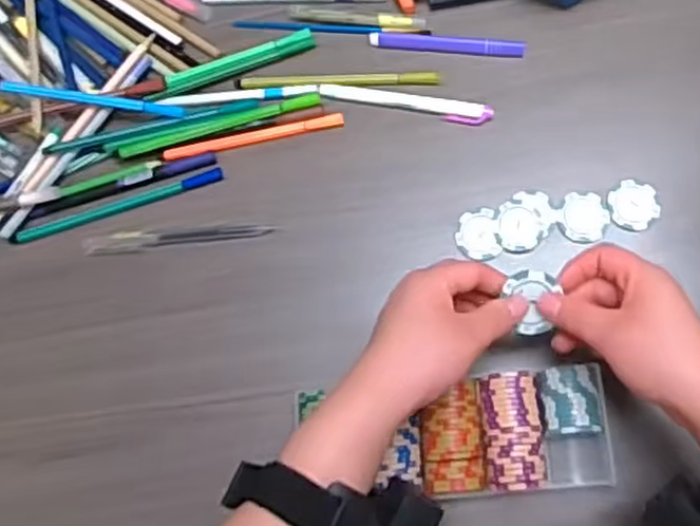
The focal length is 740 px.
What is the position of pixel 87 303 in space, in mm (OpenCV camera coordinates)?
(-186, 24, 594)

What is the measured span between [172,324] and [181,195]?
9.8 cm

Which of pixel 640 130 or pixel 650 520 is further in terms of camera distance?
pixel 640 130

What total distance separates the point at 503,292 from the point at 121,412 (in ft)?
0.969

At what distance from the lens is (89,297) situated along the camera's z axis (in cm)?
59.4

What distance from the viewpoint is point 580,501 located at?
1.691 ft

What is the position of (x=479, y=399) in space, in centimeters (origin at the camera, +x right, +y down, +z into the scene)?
(9.0, 8.7, 50.4)

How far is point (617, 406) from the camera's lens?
0.536m

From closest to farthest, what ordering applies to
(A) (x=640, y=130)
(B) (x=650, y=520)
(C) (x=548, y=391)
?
(B) (x=650, y=520) → (C) (x=548, y=391) → (A) (x=640, y=130)

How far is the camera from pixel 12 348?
0.591 metres

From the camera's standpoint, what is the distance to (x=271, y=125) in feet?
1.964

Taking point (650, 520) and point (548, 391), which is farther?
point (548, 391)

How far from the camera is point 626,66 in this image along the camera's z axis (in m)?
0.552

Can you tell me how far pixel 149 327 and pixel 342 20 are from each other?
0.926 feet

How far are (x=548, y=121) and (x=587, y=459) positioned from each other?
0.809 feet

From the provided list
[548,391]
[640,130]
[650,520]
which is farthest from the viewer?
[640,130]

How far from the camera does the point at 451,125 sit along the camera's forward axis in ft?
1.886

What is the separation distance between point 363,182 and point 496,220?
108mm

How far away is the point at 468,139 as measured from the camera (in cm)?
57.1

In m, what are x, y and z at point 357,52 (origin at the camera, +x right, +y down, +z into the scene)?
(0.009, -0.174, 0.595)

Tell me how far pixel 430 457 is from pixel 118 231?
11.35 inches

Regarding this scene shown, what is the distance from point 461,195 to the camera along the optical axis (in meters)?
0.566
